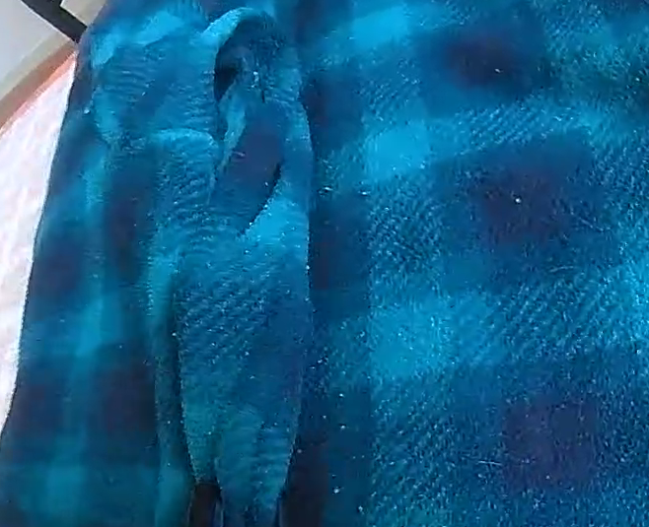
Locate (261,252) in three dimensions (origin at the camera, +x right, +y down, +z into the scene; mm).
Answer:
(-13, -2, 130)

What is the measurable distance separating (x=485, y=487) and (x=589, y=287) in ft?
0.131

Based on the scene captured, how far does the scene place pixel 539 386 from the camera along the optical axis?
9.9 cm

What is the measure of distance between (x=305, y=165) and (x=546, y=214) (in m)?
0.063

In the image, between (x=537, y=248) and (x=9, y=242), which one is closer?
(x=537, y=248)

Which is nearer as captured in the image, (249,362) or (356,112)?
(249,362)

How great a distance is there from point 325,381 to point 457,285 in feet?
0.105

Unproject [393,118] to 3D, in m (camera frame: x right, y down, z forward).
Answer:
(0.018, -0.036, 0.150)

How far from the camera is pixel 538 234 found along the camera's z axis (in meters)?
0.115

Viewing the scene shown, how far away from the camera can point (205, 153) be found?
0.513 ft

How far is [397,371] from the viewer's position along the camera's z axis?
0.375ft

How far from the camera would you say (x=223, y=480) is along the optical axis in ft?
0.329

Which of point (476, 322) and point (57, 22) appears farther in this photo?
point (57, 22)

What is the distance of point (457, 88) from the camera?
144 mm

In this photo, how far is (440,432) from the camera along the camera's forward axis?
104mm

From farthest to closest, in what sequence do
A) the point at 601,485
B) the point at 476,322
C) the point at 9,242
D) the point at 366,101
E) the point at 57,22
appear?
1. the point at 57,22
2. the point at 9,242
3. the point at 366,101
4. the point at 476,322
5. the point at 601,485

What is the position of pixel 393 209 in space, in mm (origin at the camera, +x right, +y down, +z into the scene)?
(15, -12, 135)

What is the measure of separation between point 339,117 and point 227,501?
0.338ft

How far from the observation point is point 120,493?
12.0cm

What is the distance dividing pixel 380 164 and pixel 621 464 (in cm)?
8.6

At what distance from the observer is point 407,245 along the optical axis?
0.129 meters

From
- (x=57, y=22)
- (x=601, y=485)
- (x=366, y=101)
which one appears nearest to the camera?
(x=601, y=485)

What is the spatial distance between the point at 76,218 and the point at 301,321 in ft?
0.368
